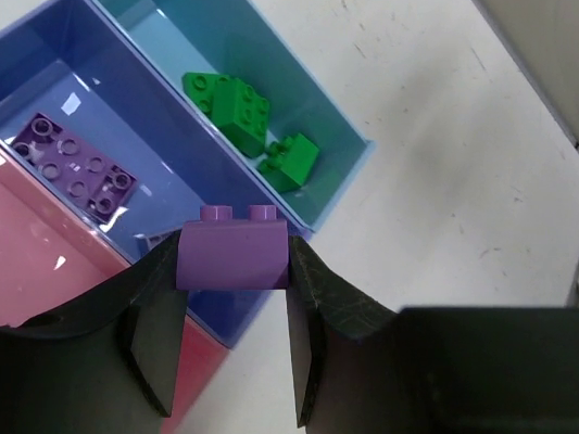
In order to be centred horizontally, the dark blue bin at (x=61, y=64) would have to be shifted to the right.
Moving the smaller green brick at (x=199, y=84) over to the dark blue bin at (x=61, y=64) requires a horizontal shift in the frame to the left.
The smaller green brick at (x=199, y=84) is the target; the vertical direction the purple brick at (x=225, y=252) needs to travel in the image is up.
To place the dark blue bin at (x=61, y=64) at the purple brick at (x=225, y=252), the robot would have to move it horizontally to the right in the image.
